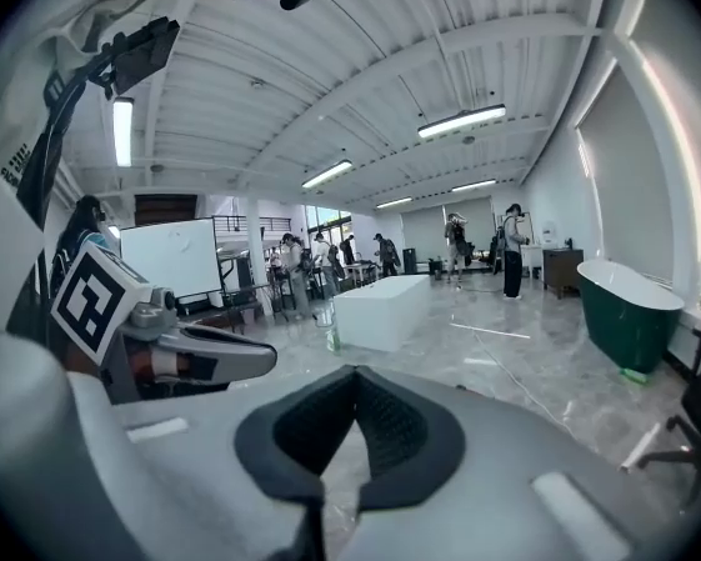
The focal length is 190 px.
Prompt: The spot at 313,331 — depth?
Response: 2.71m

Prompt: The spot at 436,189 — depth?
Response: 4.63m

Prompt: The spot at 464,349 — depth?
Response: 1.59m

